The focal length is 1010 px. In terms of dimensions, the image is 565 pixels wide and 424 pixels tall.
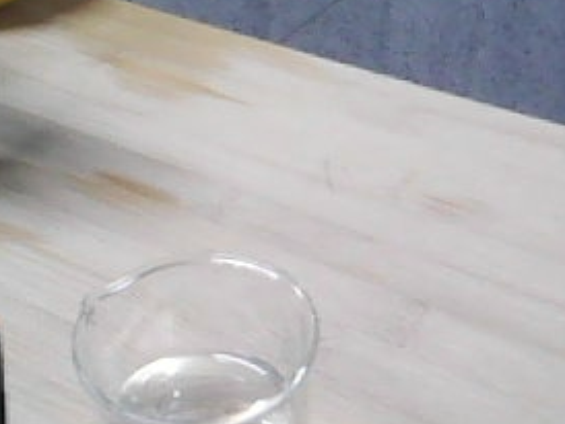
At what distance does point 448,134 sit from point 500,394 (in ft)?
0.418

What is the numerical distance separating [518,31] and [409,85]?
0.344 feet

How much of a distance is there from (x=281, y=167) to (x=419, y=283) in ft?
0.247

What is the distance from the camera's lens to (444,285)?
30.5 cm

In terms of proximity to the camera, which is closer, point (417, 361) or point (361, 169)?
point (417, 361)

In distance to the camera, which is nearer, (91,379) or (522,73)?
(91,379)

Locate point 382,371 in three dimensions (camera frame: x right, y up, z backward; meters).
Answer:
(0.027, -0.043, -0.277)

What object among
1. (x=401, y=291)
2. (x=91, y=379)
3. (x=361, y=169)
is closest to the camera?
(x=91, y=379)

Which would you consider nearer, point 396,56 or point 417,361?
point 417,361

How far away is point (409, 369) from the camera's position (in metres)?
0.277

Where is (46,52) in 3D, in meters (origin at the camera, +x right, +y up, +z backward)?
(-0.099, 0.067, -0.424)

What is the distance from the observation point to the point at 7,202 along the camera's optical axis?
342 mm

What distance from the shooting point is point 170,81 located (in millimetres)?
406

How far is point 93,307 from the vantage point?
0.217 metres

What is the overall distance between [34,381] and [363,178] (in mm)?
131

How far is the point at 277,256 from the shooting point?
0.317 m

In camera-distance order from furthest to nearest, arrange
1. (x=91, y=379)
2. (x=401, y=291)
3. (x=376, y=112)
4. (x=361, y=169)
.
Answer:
1. (x=376, y=112)
2. (x=361, y=169)
3. (x=401, y=291)
4. (x=91, y=379)

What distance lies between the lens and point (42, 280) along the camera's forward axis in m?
0.310

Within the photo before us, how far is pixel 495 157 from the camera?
359 mm

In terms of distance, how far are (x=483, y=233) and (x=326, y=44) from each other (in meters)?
0.173

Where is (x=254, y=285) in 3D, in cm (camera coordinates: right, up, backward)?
(-0.6, -1.6, -22.0)

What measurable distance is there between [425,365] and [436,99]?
144mm

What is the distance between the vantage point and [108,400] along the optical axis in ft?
0.671
